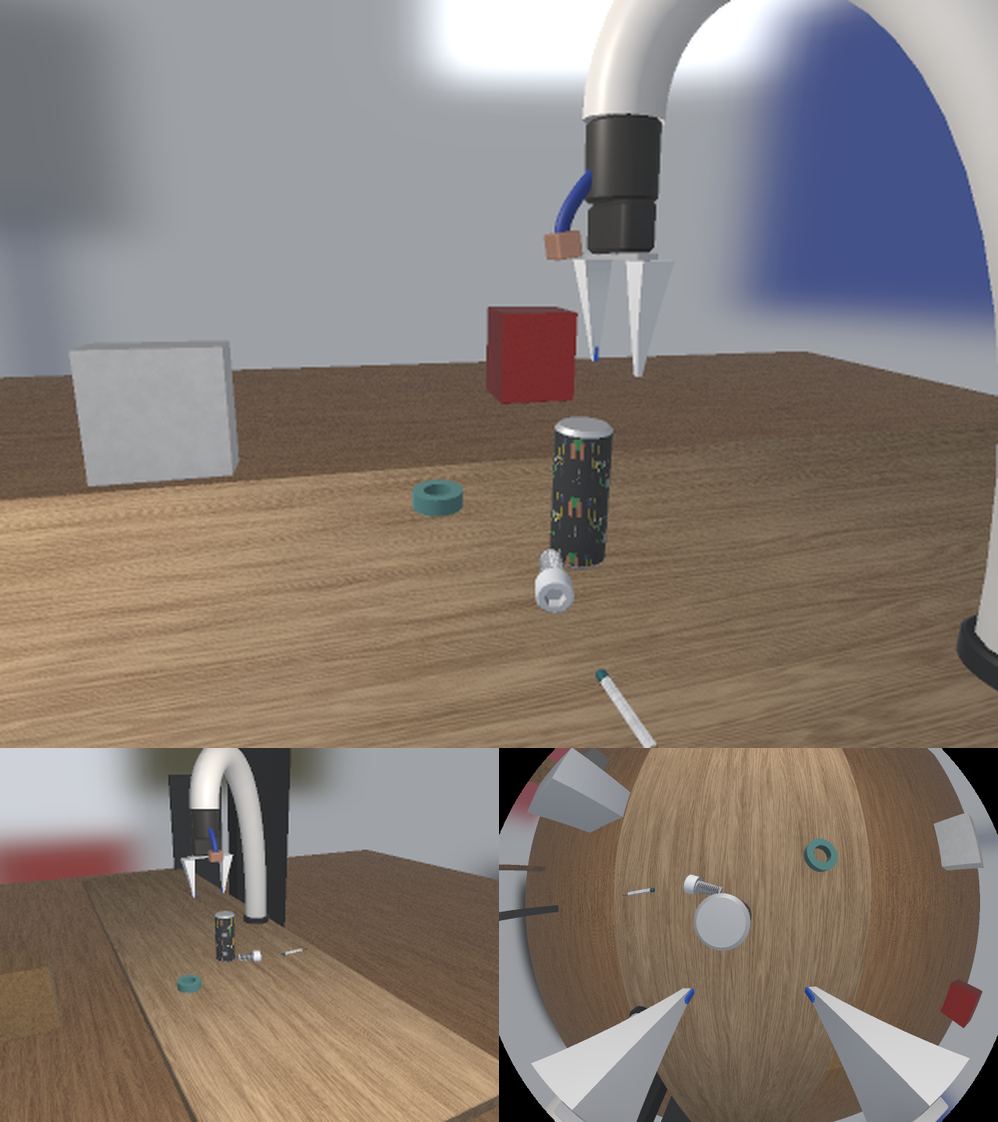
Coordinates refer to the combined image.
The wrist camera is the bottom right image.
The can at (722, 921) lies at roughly 14.6 centimetres from the camera.
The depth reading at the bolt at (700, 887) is 24.8 centimetres.
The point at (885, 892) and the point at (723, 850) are 128.3 centimetres apart.
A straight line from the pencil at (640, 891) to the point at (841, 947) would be 39.7 centimetres long.
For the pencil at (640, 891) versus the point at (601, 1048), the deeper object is the pencil at (640, 891).
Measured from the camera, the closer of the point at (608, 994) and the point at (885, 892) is the point at (885, 892).
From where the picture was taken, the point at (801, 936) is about 28.1 centimetres away.
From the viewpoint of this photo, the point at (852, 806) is 23.1 centimetres away.
